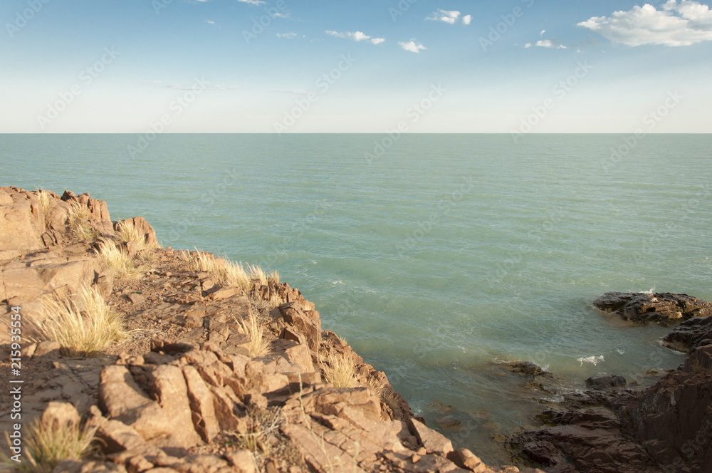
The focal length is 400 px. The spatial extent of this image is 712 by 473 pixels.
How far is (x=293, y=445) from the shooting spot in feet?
15.2

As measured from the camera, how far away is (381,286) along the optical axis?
20.8 metres

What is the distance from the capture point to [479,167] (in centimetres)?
7044

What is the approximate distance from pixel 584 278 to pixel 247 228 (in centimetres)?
2296

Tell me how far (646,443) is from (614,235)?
24.1m

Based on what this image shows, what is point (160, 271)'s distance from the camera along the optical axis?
10781 mm

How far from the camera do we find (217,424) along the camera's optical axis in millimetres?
4703

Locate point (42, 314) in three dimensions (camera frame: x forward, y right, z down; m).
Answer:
(6.70, -5.26, 1.31)

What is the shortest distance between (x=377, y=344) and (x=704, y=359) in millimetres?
9728

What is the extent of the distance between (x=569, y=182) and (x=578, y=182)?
1.00m

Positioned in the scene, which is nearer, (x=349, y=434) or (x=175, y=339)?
(x=349, y=434)

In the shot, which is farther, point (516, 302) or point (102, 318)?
point (516, 302)

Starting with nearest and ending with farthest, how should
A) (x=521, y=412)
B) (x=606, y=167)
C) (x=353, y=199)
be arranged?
(x=521, y=412), (x=353, y=199), (x=606, y=167)

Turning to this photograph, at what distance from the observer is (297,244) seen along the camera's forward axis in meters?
27.0

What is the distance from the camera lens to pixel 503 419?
1098 cm

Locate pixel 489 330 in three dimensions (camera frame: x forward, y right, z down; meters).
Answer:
(16.73, 5.58, 3.92)

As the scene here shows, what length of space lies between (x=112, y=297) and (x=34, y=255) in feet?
7.61

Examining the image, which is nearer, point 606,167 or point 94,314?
point 94,314

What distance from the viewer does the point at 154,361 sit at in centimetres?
543

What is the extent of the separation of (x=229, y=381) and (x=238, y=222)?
93.9 feet

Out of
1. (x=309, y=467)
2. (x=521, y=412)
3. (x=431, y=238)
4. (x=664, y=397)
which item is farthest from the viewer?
(x=431, y=238)

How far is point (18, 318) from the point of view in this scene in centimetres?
653

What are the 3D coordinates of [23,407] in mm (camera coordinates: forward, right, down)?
(4695, -3907, 2001)
